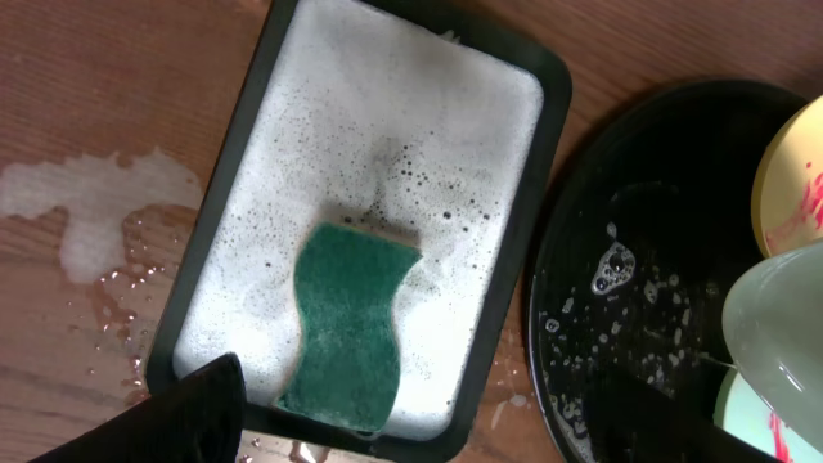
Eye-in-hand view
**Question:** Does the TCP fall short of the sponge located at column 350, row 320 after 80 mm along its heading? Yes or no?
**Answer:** Yes

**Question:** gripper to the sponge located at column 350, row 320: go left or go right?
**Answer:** Left

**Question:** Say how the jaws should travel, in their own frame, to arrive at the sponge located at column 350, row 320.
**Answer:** Left by 37 mm, then down by 85 mm, then forward by 130 mm

